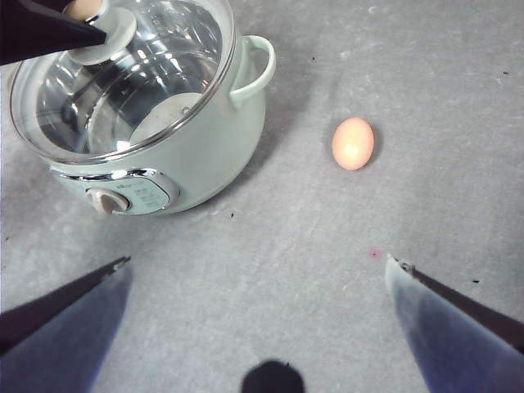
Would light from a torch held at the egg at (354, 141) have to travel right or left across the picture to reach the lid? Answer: left
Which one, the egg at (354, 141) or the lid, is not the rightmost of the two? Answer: the lid
